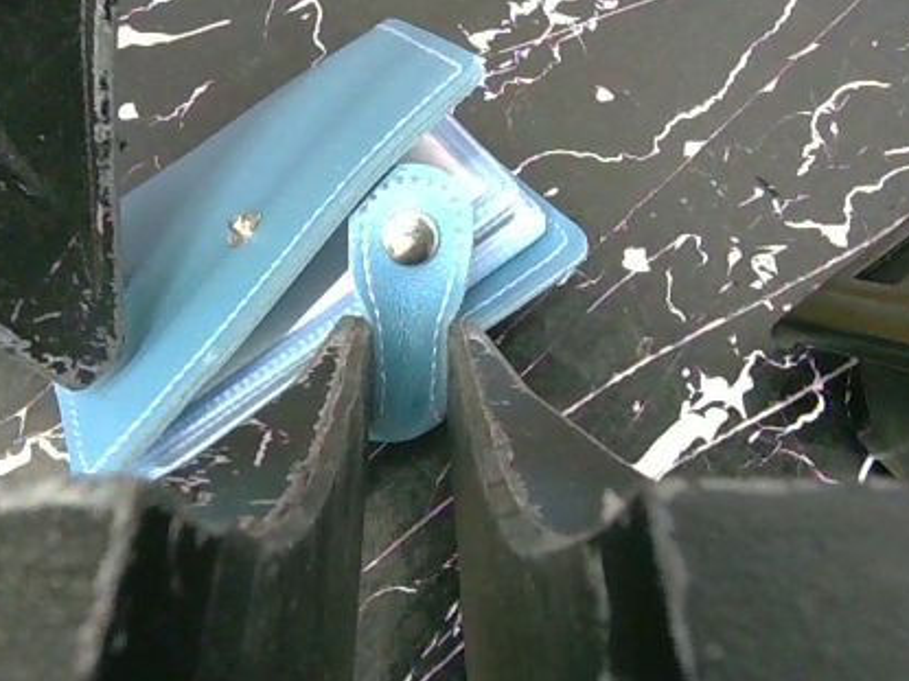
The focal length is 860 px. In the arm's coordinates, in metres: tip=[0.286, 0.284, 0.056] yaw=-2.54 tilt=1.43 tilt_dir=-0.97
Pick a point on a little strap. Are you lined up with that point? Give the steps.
Little strap: at (408, 296)
Spot straight below the gripper: (410, 346)
Error right in the image ≈ -0.001 m
Error up in the image ≈ 0.006 m
Image right, in the arm's axes = (cos(yaw), sin(yaw)) = (cos(-2.54), sin(-2.54)) = (-0.824, -0.566)
Image up, in the arm's axes = (-sin(yaw), cos(yaw)) = (0.566, -0.824)
Move = error right · image right + error up · image up = -0.001 · (-0.824, -0.566) + 0.006 · (0.566, -0.824) = (0.004, -0.004) m
Target = tip + move = (0.286, 0.284) + (0.004, -0.004) = (0.290, 0.280) m
Distance to move = √(0.004² + (-0.004)²) = 0.006 m
Lined up (within 0.02 m)? 0.006 < 0.02, so yes
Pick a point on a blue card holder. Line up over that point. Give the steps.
Blue card holder: at (252, 241)
Spot straight below the gripper: (410, 346)
Error right in the image ≈ -0.028 m
Error up in the image ≈ 0.017 m
Image right, in the arm's axes = (cos(yaw), sin(yaw)) = (cos(-2.54), sin(-2.54)) = (-0.824, -0.566)
Image up, in the arm's axes = (-sin(yaw), cos(yaw)) = (0.566, -0.824)
Move = error right · image right + error up · image up = -0.028 · (-0.824, -0.566) + 0.017 · (0.566, -0.824) = (0.033, 0.002) m
Target = tip + move = (0.286, 0.284) + (0.033, 0.002) = (0.319, 0.286) m
Distance to move = √(0.033² + 0.002²) = 0.033 m
Already lined up (within 0.02 m)? 0.033 ≥ 0.02, so no
